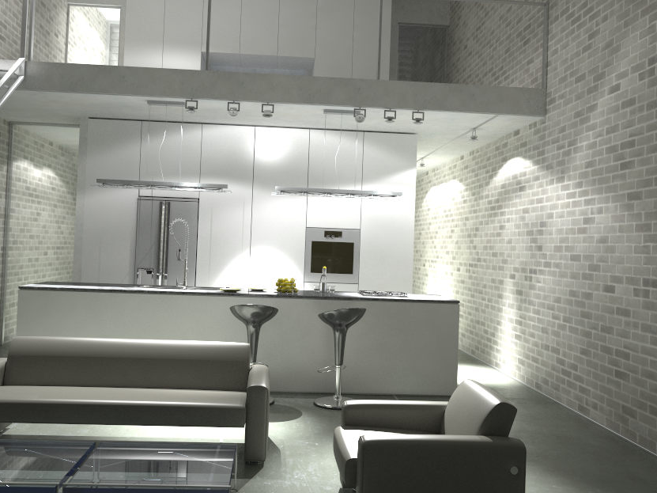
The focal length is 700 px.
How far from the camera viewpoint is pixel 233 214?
29.2 feet

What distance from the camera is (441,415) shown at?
14.1 feet

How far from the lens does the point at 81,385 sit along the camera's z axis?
5.17 m

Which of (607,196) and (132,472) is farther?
(607,196)

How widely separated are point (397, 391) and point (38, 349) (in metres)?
3.52

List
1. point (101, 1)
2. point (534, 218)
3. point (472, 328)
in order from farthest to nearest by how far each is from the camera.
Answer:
point (101, 1)
point (472, 328)
point (534, 218)

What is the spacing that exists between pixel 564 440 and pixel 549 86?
382cm

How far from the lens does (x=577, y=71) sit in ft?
22.7

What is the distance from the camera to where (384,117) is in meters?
7.56

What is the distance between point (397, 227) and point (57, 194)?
15.0 ft

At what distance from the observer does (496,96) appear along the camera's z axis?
7638 millimetres

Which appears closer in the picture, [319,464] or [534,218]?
[319,464]

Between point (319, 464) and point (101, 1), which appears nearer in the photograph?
point (319, 464)

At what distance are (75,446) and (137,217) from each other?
5039 millimetres

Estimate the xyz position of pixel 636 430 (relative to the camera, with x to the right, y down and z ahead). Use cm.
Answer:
(244, 146, 566)

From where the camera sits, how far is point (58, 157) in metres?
9.33

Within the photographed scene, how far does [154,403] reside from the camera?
4599mm

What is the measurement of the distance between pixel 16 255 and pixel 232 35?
4680mm

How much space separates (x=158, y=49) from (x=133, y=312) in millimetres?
5506

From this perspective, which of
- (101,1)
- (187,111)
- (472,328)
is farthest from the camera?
(101,1)

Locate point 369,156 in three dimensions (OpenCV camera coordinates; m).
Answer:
(0.53, -1.16, 9.03)

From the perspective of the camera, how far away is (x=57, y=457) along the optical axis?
3.87m

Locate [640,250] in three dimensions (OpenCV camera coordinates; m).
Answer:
(2.49, 0.03, 5.67)
